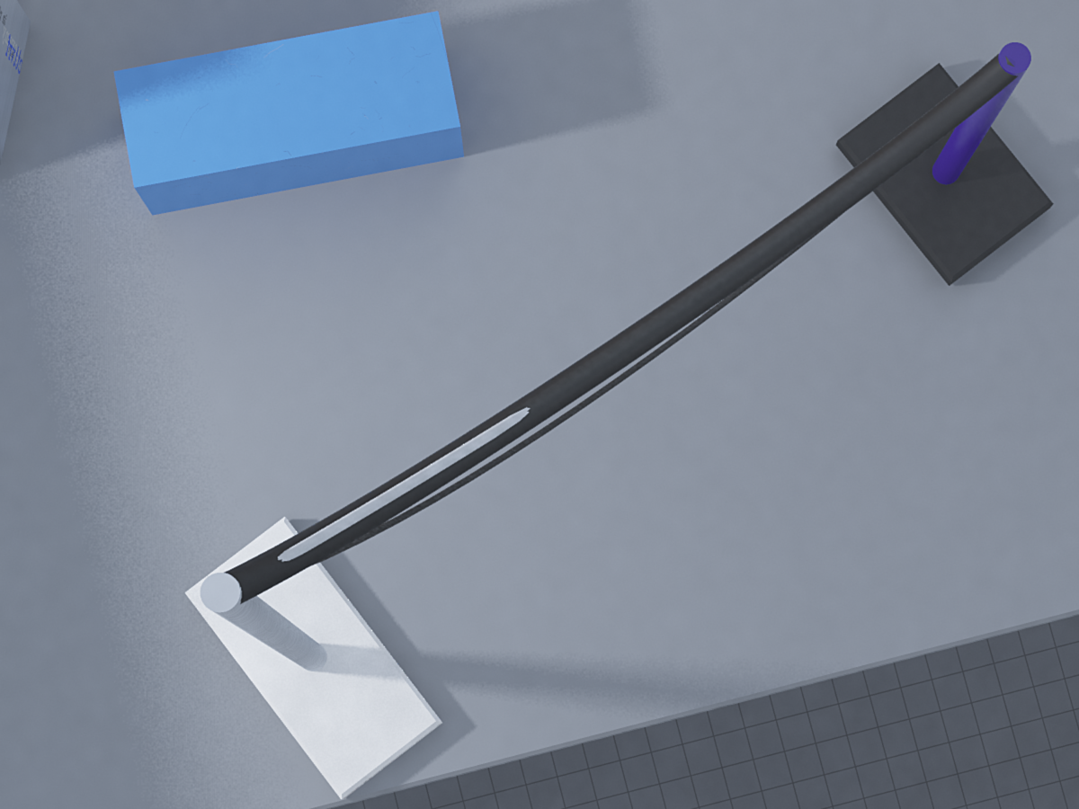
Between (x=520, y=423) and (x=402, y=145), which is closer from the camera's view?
(x=520, y=423)

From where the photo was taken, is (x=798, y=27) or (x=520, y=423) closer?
(x=520, y=423)

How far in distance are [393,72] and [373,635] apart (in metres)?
0.278

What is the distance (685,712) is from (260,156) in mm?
347

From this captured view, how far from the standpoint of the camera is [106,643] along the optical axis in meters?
1.514

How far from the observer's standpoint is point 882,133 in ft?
5.030

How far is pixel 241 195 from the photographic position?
1.537 m

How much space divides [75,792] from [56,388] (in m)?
0.203

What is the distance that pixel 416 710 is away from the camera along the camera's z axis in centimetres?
149.4

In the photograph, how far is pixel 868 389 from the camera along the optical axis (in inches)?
60.25

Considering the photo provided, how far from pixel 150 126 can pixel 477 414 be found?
0.717 feet

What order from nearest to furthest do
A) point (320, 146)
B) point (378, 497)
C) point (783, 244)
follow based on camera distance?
point (378, 497) → point (783, 244) → point (320, 146)

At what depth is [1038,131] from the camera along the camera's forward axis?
1.548 m

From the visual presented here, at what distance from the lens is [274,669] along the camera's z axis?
1497 mm

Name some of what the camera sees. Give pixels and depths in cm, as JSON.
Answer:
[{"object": "block", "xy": [289, 113], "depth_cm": 148.1}]

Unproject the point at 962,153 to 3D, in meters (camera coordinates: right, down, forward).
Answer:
(0.204, -0.121, 1.458)

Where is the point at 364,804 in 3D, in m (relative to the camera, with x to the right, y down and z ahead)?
(-0.135, 0.308, 2.329)

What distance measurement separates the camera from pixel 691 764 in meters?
2.333
